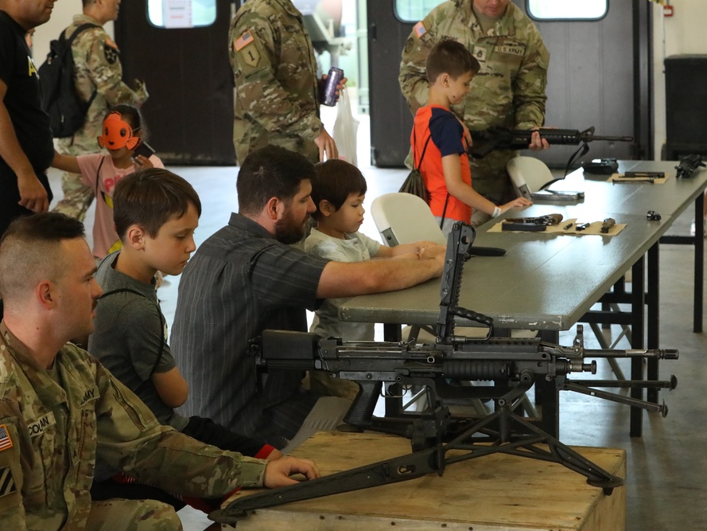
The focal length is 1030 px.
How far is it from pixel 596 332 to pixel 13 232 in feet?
9.72

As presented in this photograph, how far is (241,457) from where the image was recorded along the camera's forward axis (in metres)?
2.13

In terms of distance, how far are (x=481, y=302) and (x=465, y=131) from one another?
2225mm

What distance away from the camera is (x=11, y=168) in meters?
3.81

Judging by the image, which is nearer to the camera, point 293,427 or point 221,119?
point 293,427

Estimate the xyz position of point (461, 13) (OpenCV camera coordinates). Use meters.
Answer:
(0.55, -1.29, 5.30)

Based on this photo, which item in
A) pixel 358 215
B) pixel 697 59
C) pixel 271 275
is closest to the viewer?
pixel 271 275

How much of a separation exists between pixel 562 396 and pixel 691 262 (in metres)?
2.64

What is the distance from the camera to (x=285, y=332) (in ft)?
7.32

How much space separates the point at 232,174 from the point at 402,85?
485cm

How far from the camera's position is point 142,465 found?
2.07 meters

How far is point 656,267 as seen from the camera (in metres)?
3.98

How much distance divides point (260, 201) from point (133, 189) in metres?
0.44

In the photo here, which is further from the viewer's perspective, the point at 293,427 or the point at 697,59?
the point at 697,59

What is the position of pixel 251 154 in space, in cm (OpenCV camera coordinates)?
(-28, -31, 285)

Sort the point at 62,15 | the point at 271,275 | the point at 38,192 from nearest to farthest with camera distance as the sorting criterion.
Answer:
1. the point at 271,275
2. the point at 38,192
3. the point at 62,15

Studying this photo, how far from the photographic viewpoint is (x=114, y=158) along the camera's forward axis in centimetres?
496

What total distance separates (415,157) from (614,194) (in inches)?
34.4

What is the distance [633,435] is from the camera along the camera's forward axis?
12.6 ft

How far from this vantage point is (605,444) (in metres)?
3.78

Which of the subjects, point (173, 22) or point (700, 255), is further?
point (173, 22)

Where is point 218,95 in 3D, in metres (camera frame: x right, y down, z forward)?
(-1.37, -1.71, 10.43)

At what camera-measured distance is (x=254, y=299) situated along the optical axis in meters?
2.59
